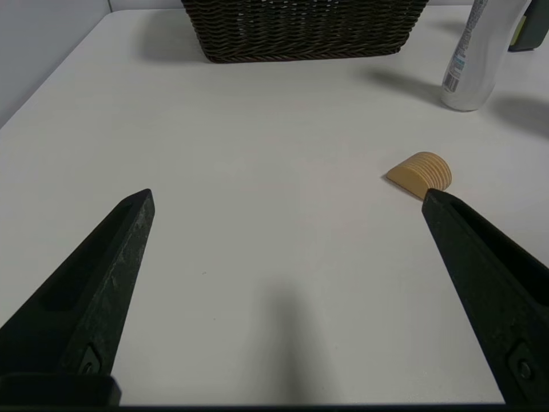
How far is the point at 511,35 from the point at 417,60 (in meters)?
0.130

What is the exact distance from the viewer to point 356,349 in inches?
7.36

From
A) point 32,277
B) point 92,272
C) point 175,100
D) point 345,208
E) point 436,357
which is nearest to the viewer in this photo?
point 92,272

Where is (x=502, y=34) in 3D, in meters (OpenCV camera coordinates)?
(0.179, -0.135, 0.297)

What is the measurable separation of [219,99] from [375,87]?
15.9 centimetres

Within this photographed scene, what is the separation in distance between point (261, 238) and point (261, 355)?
75 mm

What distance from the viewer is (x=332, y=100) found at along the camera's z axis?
0.359 metres

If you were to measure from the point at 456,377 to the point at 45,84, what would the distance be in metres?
0.447

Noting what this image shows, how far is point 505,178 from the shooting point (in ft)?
0.922

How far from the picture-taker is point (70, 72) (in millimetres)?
403

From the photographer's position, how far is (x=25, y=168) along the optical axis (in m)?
0.285

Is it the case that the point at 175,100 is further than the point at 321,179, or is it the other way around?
the point at 175,100

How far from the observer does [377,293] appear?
0.210 m

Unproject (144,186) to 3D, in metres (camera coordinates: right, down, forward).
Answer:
(-0.097, -0.014, 0.271)

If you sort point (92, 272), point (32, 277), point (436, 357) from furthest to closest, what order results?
1. point (32, 277)
2. point (436, 357)
3. point (92, 272)

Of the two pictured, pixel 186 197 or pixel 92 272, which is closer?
pixel 92 272

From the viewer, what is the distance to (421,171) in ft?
0.843

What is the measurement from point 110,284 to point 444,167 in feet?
0.794

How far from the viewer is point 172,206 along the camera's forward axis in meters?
0.257

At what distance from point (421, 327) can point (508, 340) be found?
121 millimetres

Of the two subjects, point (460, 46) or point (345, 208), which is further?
point (460, 46)

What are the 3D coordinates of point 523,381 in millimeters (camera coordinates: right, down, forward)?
(51, 36, 79)

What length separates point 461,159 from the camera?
29.6 cm
